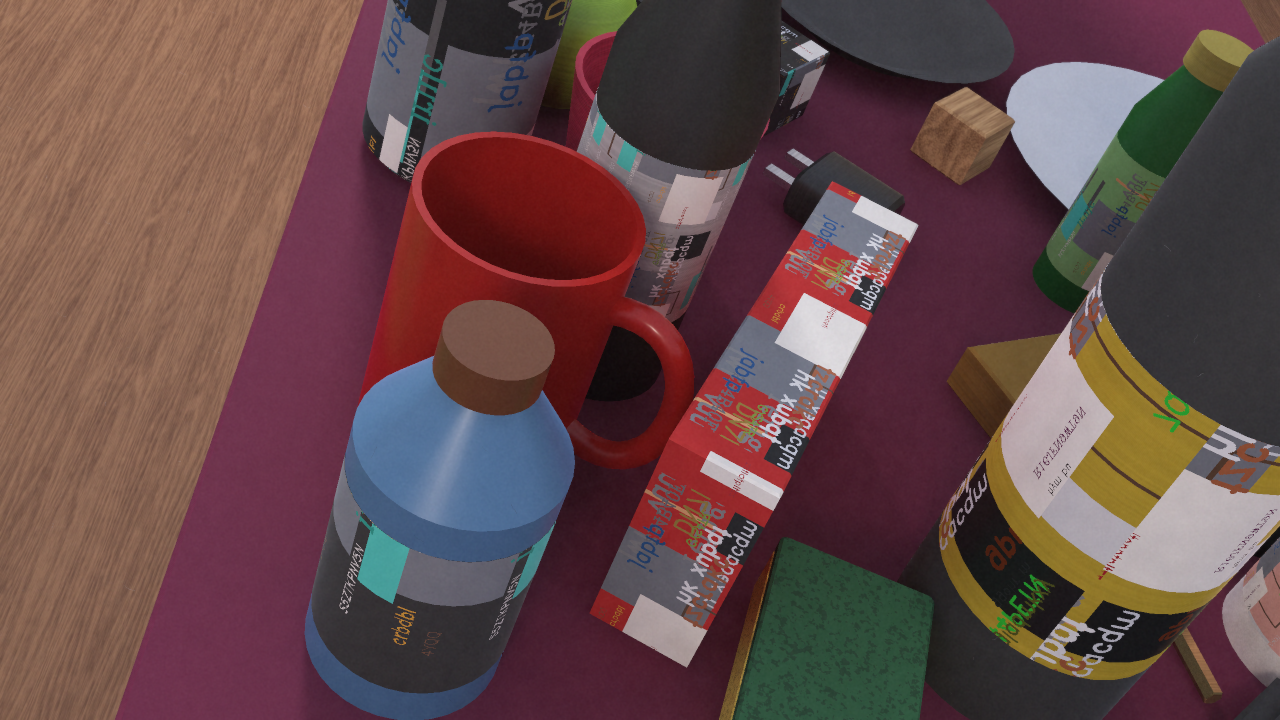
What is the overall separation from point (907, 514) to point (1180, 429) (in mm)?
172

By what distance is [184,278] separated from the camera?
178.8 cm

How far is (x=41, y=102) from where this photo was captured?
1946 millimetres

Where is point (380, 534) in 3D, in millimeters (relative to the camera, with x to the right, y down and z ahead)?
(-70, 47, 391)

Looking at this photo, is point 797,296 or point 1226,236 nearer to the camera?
point 1226,236

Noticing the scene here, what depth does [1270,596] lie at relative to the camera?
0.558 metres

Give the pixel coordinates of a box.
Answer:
[750,426]

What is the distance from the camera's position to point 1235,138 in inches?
15.15

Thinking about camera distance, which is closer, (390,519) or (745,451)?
(390,519)

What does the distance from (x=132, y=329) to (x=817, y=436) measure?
1.298 meters

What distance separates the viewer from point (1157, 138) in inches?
25.63

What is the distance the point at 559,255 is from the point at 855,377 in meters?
0.167

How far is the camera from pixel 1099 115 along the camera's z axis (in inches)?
33.94

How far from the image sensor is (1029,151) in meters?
0.786

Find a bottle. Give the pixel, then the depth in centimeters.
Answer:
(440,518), 38.0 centimeters

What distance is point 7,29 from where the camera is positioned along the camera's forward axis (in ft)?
6.680

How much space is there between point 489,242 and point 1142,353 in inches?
9.03

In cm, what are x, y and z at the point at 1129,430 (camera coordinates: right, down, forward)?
(14.3, 2.1, 42.4)

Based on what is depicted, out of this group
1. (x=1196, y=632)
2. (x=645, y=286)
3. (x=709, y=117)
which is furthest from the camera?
(x=1196, y=632)
